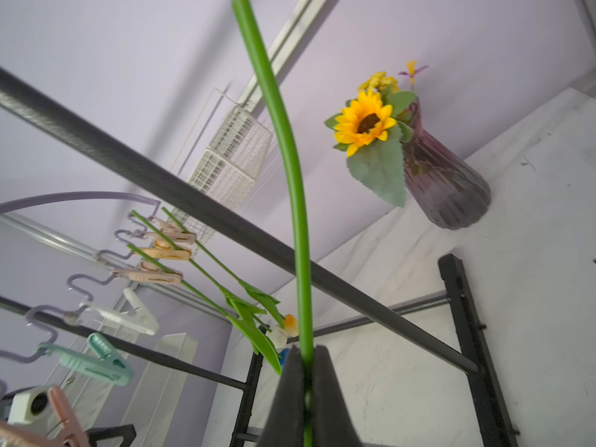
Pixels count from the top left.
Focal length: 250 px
what is distance of the spot at x=70, y=50 to the camera
Give it in inches. Just the number. 17.7
From the camera, how far is the spot at x=9, y=410, in inches? Just the number. 11.7
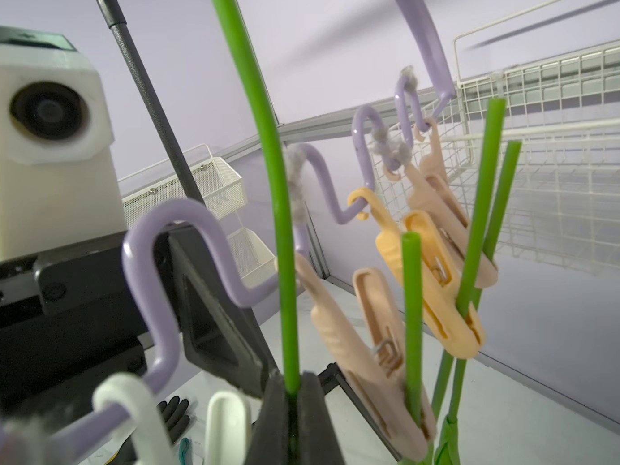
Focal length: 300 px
what is distance of the spot at x=17, y=144 to the camera
Give it in inches. Just the number. 3.6
From the camera, how far is the spot at x=145, y=2, in inches? Just the number. 21.8
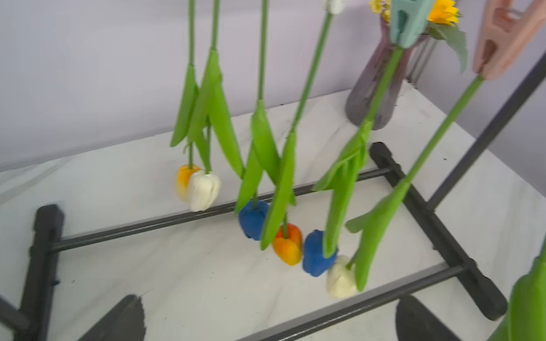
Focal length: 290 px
what is distance of the spot at x=250, y=210 to the camera
Give it in inches. Just the number. 13.0
From the camera, how far is the spot at x=397, y=165, in inches? Just the number. 22.0
